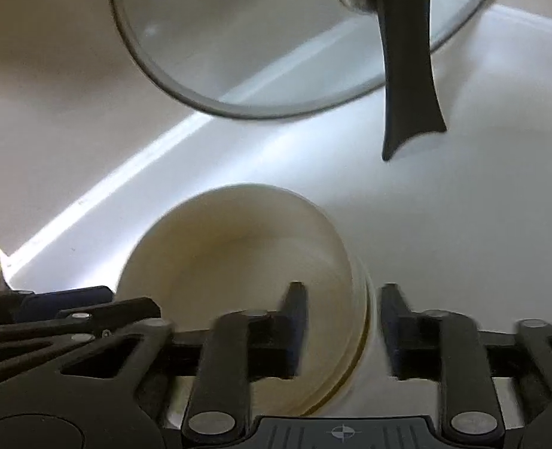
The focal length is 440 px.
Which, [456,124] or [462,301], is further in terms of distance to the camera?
[456,124]

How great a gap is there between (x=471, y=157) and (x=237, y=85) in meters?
0.197

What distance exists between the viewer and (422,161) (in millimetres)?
334

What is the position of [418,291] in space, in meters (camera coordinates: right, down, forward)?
(0.088, 0.043, 0.268)

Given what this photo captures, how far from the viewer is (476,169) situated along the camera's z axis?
0.313 meters

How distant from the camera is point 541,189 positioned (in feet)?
0.928

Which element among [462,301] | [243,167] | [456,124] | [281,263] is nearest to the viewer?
[281,263]

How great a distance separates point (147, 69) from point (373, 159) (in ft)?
0.613

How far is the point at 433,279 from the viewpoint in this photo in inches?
10.61

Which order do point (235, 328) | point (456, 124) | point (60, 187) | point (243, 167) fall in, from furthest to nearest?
point (243, 167) > point (456, 124) > point (60, 187) > point (235, 328)

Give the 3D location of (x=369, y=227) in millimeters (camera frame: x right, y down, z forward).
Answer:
(65, 2, 311)

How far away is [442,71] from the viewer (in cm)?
39.6

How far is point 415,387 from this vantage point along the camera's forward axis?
232 mm

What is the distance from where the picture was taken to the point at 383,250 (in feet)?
0.966

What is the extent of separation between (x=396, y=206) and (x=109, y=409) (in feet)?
0.914

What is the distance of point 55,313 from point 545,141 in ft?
1.152

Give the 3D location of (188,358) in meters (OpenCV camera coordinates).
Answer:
(-0.019, 0.028, 0.089)

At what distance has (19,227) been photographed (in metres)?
0.308

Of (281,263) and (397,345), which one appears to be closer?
(397,345)

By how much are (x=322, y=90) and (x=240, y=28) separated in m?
0.100

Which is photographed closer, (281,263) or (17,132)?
(281,263)

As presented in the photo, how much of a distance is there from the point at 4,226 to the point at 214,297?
0.212 m

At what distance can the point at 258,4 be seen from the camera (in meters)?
0.331
